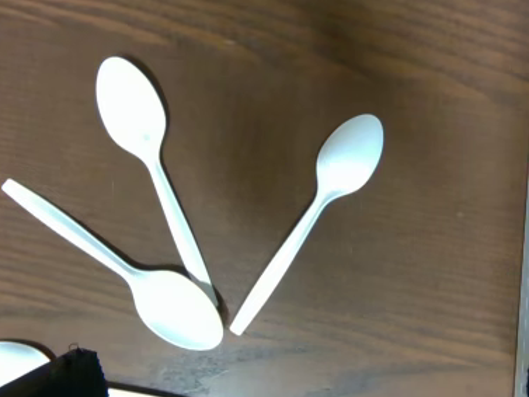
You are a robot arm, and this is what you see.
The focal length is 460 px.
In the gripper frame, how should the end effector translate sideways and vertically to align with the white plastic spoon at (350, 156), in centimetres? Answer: You'd move 2.6 cm to the right and 2.7 cm down.
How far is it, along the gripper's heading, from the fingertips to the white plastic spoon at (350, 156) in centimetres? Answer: Looks like 21.8 cm.
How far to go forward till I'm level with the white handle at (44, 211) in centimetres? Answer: I'd say 18.6 cm.
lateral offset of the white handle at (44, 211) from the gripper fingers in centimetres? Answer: About 16.8 cm to the left, I think.
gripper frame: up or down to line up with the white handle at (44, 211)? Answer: In the end effector's frame, the vertical direction toward the white handle at (44, 211) is down.
